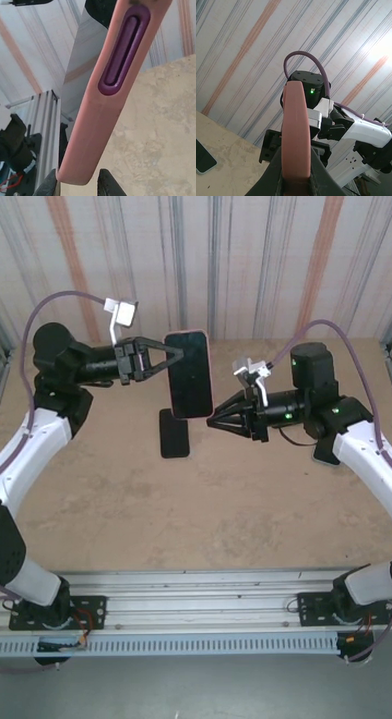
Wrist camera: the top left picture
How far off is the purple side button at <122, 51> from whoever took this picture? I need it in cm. It's about 5.6 cm away.
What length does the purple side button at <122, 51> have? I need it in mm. I make the purple side button at <122, 51> about 24 mm.
